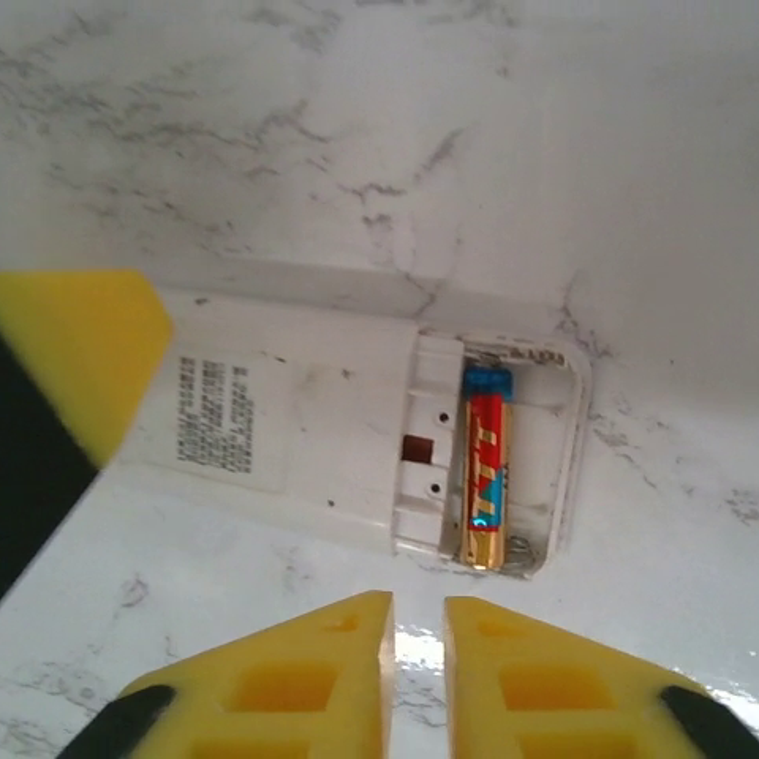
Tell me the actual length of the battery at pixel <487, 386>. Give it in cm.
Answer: approx. 4.3 centimeters
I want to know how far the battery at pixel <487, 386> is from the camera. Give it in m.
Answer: approx. 0.128 meters
